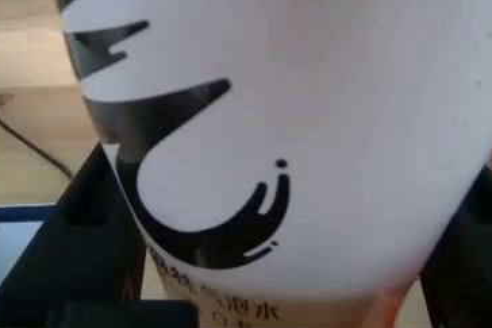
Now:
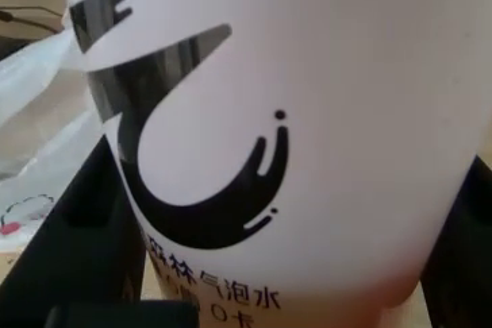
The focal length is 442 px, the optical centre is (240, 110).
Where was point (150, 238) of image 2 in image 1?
on the gripper
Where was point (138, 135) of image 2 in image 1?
on the gripper
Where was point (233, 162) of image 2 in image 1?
moved
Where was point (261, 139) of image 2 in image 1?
moved
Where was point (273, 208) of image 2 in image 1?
moved
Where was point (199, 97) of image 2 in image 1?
moved
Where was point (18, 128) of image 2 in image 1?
out of view
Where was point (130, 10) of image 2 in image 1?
moved
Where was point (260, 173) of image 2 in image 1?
moved
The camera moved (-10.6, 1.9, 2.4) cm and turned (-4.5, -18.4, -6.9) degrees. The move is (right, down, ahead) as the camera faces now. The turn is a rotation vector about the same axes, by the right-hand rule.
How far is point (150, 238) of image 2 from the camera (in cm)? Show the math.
Match in image 1: it moves with the camera, so can't triangulate
Estimated depth ≈ 8.1 cm
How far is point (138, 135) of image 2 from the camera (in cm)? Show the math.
Match in image 1: it moves with the camera, so can't triangulate
Estimated depth ≈ 6.8 cm
